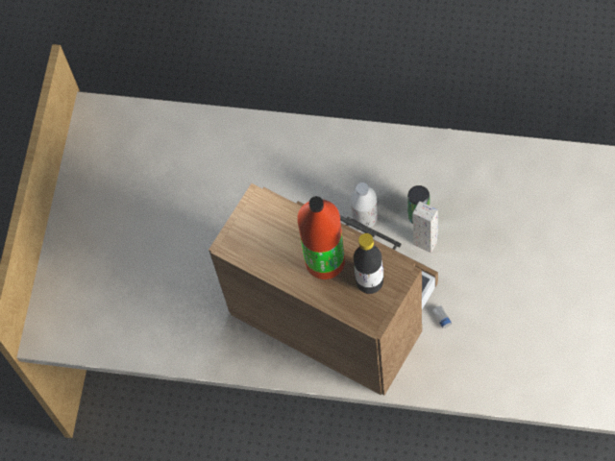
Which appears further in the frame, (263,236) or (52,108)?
(52,108)

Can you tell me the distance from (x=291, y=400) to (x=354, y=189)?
87.6 cm

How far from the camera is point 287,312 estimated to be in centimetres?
364.5

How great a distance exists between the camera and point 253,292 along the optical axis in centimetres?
365.5

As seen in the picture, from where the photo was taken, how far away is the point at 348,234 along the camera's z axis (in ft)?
11.67

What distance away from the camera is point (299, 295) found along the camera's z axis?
3.51 metres

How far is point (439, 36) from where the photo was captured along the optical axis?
4.97m

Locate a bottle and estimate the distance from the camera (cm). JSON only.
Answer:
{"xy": [364, 205], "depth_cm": 388.0}

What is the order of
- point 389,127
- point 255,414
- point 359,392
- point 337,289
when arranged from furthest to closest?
point 255,414 → point 389,127 → point 359,392 → point 337,289

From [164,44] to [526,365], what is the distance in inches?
69.89

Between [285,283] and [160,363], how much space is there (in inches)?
20.64

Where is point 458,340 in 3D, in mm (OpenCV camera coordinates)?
(362, 263, 3867)

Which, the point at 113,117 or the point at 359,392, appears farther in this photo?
the point at 113,117

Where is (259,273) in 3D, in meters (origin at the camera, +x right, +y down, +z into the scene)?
(-0.104, 0.093, 3.536)

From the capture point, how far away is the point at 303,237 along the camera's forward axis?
334.6 centimetres

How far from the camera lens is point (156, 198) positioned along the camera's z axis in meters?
4.07

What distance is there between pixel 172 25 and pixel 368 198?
4.667 ft

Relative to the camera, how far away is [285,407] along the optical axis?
4.54m
